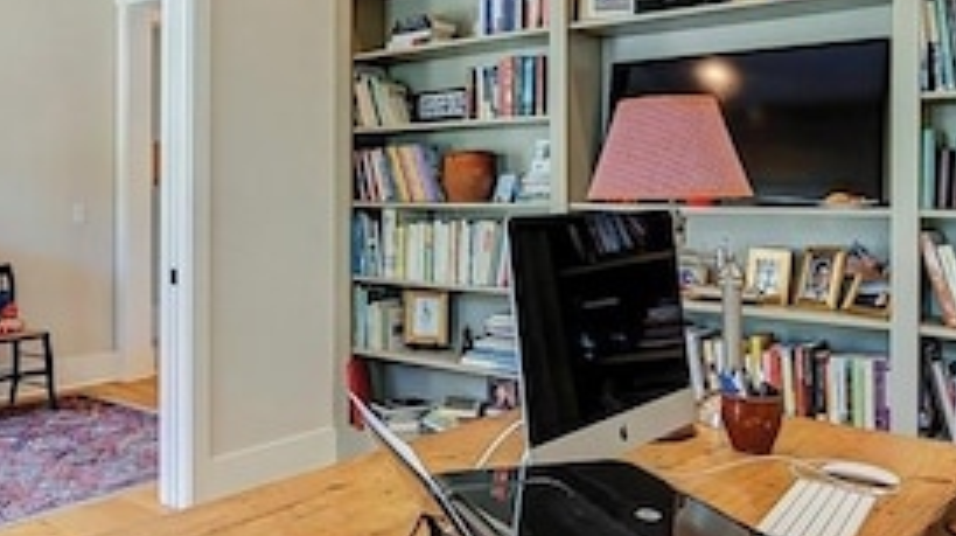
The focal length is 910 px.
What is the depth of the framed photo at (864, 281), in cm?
253.1
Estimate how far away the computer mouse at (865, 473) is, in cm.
150.3
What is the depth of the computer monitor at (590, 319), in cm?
134.3
